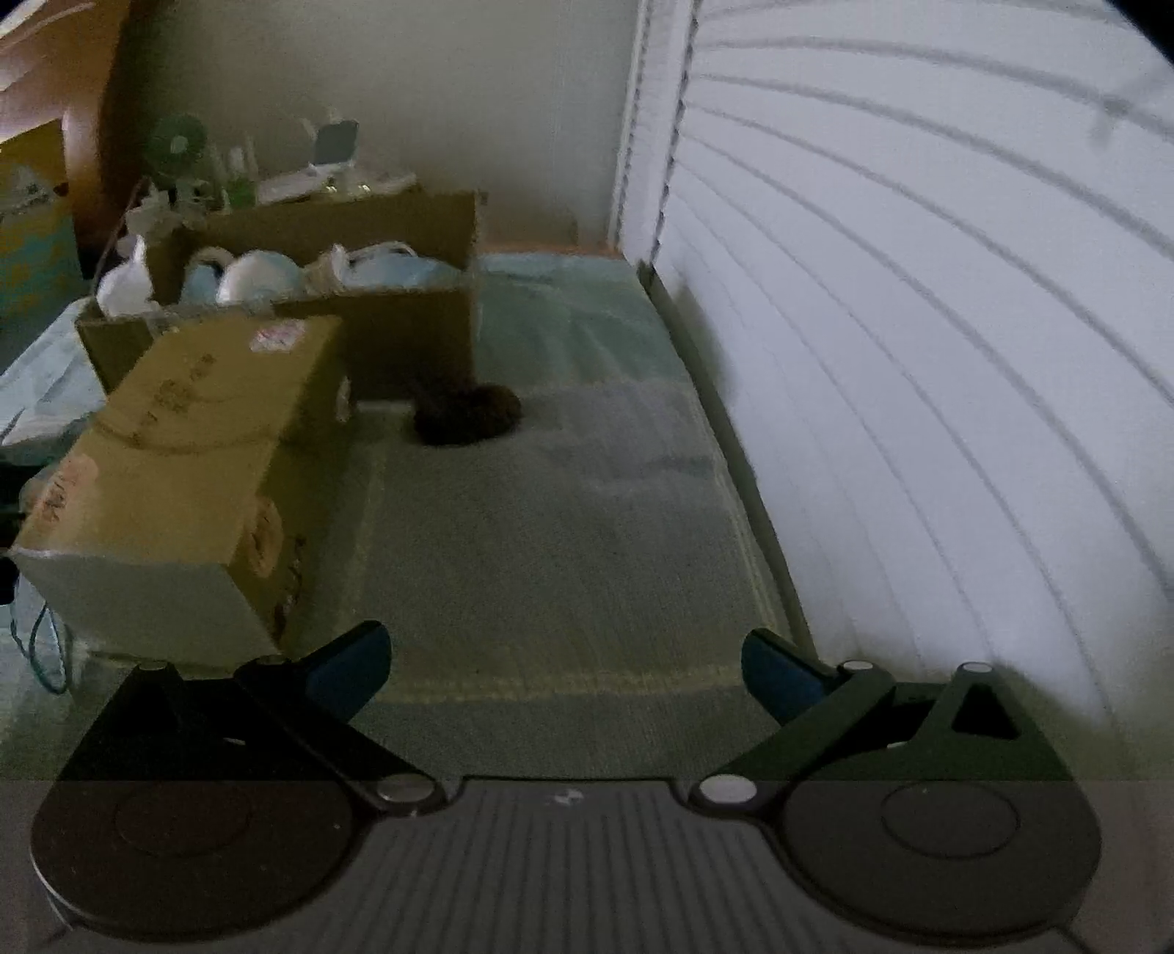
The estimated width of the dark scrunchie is 5 centimetres.
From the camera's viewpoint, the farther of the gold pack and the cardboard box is the cardboard box.
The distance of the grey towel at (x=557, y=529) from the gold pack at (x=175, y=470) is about 13 centimetres.
